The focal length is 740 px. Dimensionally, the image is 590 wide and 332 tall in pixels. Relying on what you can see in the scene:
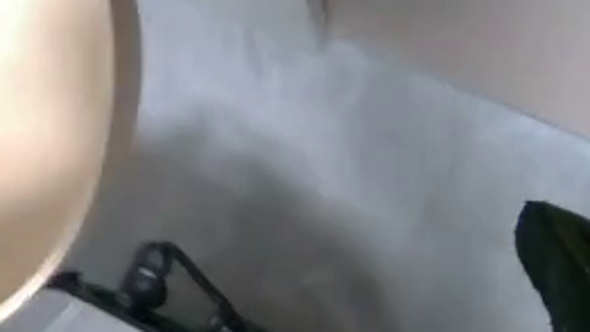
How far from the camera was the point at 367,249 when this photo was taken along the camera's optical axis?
2.232 ft

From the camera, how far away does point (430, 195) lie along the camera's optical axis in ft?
2.224

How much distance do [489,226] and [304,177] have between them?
16.7 cm

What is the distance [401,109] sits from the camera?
690 mm

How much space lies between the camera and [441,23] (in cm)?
56.6

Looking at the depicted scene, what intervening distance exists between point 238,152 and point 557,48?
28.6cm

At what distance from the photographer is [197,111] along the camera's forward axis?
715 millimetres

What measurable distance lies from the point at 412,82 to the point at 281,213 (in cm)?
16.5

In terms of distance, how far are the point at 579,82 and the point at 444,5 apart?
0.353ft

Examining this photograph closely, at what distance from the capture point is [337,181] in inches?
27.18

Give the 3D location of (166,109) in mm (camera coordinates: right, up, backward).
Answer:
(-127, 55, -719)

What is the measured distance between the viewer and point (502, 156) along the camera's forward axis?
0.674m

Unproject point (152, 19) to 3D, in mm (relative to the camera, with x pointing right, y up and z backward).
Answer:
(-141, 144, -730)

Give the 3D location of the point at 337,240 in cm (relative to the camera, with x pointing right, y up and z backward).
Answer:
(3.7, -6.8, -68.5)

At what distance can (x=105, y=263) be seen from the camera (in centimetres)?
71.4

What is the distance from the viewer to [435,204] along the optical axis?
676 mm

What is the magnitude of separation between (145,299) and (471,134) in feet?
1.102

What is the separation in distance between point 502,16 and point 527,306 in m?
0.252
